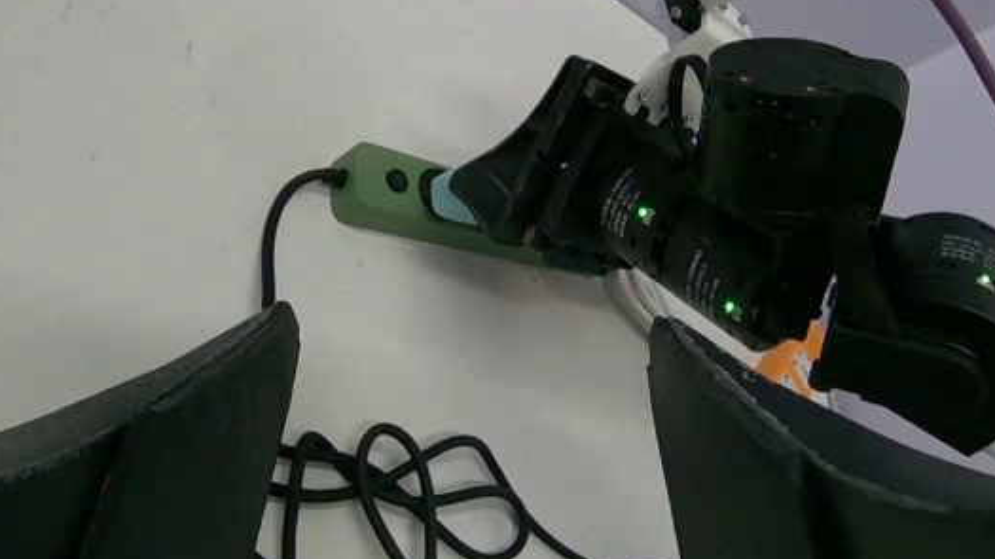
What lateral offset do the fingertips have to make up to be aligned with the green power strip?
left by 7.2 cm
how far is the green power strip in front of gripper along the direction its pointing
23.0 cm
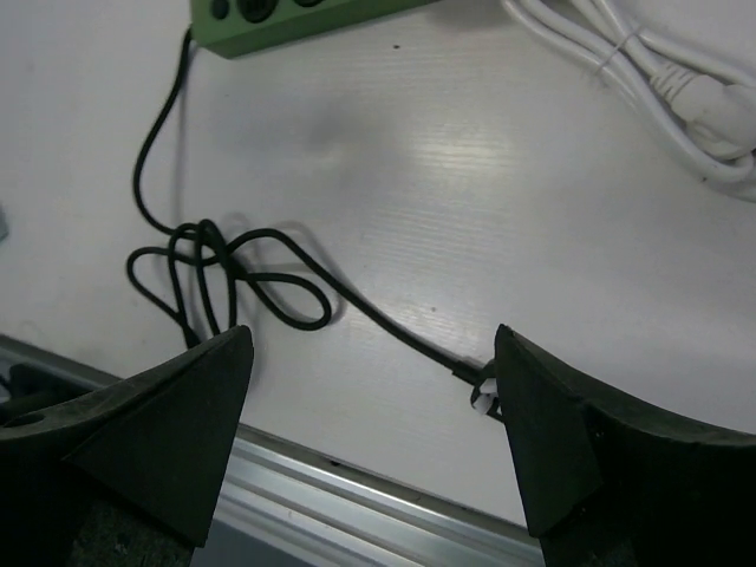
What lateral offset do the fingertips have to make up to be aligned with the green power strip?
left by 11.2 cm
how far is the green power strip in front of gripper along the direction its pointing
27.7 cm
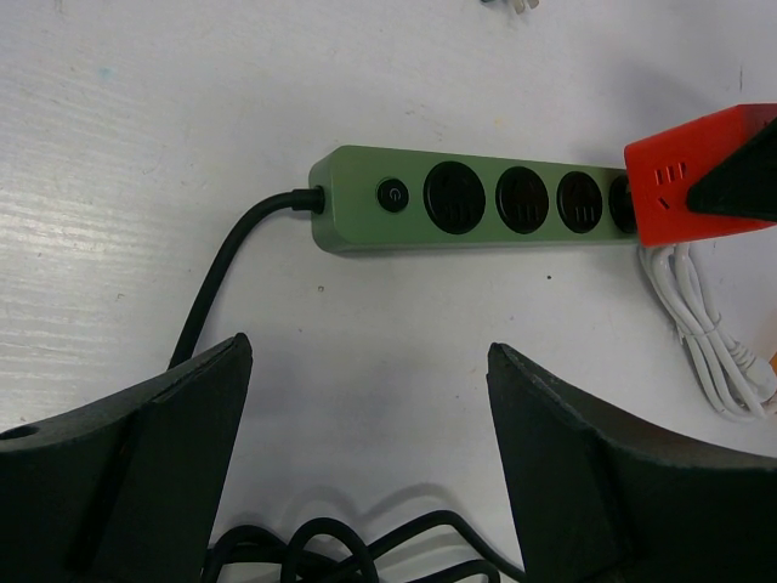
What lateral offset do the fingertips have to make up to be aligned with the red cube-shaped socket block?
right by 14.9 cm
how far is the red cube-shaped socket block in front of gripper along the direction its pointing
12.9 cm
